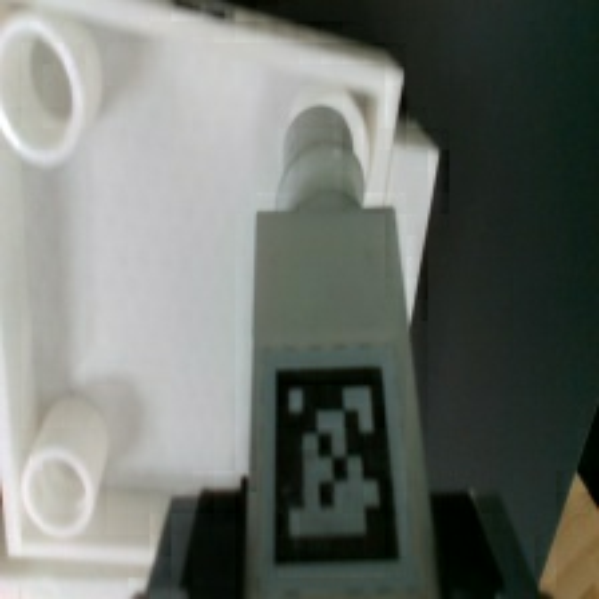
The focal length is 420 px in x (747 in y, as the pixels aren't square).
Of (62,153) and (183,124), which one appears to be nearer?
(62,153)

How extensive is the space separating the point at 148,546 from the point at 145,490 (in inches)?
0.97

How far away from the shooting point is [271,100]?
7.65 inches

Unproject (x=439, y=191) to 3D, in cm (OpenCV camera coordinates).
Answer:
(7.1, -3.0, 22.0)

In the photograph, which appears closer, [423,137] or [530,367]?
[423,137]

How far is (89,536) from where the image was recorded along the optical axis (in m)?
0.23

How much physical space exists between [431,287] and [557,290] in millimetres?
77

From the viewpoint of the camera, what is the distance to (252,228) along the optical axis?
0.693 ft

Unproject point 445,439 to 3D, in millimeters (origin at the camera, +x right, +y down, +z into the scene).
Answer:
(89, 51, 267)

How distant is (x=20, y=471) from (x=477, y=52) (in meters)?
0.25

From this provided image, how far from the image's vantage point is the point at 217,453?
24.6 centimetres

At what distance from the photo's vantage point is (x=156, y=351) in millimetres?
224

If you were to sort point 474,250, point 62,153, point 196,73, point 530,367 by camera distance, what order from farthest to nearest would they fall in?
point 530,367
point 474,250
point 196,73
point 62,153

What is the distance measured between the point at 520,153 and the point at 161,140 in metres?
0.18

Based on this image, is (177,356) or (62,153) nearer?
(62,153)

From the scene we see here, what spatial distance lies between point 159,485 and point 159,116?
4.85 inches

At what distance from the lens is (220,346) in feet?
0.75

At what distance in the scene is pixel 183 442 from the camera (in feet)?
0.79

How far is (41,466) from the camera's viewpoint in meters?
0.21

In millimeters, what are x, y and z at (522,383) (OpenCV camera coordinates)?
(135, 31, 262)

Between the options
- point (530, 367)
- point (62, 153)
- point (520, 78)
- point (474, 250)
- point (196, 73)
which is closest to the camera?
point (62, 153)

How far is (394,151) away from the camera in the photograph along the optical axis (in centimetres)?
18.3

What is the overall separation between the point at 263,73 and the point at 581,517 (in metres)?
1.15
